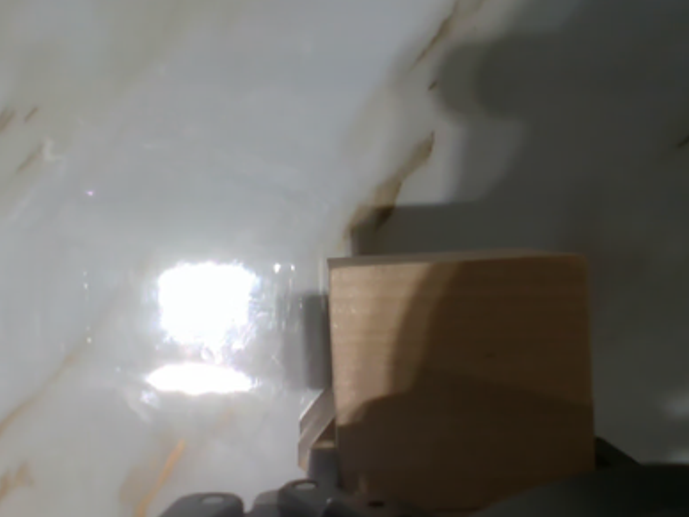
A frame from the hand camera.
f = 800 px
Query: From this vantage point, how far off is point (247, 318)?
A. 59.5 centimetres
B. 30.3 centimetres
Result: B.
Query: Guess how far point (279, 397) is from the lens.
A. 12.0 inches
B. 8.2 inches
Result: A.
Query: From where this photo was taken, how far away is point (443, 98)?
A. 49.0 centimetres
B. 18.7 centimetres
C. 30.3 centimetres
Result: C.
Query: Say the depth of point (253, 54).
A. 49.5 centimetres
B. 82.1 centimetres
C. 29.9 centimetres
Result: C.
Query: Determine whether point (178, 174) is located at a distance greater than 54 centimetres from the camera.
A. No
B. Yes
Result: A.
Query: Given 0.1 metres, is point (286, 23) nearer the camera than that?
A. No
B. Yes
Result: A.
